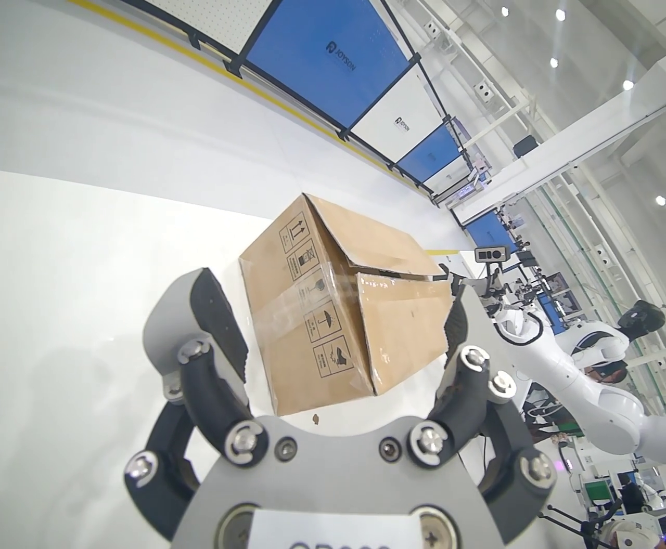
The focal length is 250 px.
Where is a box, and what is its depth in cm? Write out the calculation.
Position in the image: (347, 308)
Edge pixels: (329, 202), (371, 395)
Span in the image = sqrt((371 - 329)^2 + (395 - 202)^2) = 198 px
Physical span: about 22.2 cm
Depth = focal length * physical span / span in the image = 250 * 22.2 / 198 = 28.0 cm
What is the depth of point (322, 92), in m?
2.384
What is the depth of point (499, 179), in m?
5.430
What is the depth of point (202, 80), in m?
1.555
